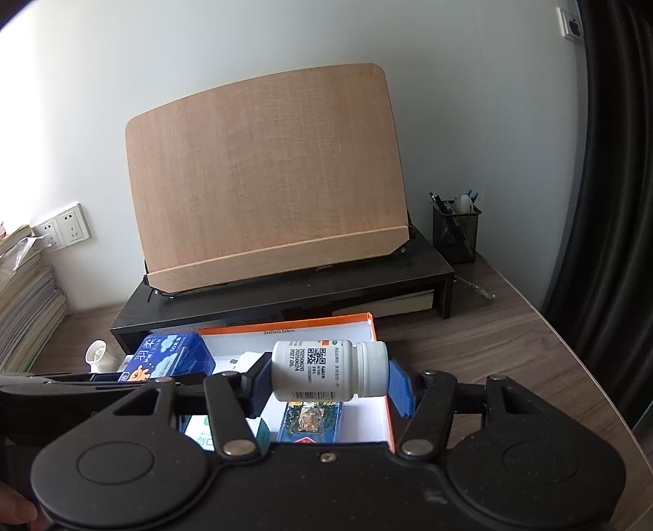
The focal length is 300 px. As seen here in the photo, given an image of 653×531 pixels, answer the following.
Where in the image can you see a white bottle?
(323, 370)

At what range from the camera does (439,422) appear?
0.065 metres

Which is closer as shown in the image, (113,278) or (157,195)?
(157,195)

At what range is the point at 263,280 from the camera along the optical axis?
40.3 centimetres

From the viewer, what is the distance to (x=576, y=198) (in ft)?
1.750

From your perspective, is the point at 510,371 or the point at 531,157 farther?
the point at 531,157

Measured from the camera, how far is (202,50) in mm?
359

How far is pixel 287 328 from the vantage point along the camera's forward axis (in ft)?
1.209

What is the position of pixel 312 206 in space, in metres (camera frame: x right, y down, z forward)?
(-0.021, -0.104, 0.389)

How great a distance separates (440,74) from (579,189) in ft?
1.468

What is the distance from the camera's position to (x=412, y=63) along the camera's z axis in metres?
0.404

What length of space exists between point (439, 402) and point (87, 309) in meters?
0.795

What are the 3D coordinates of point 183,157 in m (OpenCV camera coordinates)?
(-0.198, -0.176, 0.357)

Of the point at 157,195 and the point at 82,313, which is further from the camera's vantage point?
the point at 82,313

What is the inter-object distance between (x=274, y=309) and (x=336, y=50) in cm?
41.9

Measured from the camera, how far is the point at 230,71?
15.24 inches

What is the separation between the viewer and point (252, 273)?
39.6 centimetres

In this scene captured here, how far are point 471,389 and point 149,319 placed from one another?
40.3 centimetres
